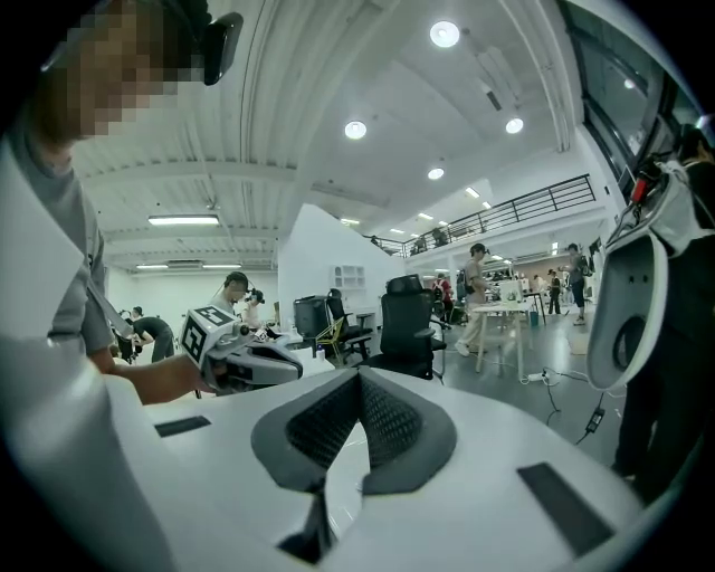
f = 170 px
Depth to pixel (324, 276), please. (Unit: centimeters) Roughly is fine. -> 394 cm
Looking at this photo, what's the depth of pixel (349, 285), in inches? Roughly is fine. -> 174 in
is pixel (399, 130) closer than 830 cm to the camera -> yes
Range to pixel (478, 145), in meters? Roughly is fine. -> 3.88 m
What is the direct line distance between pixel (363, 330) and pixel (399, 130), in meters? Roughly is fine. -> 5.36 m
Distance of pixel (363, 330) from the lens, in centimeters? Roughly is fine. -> 255 cm
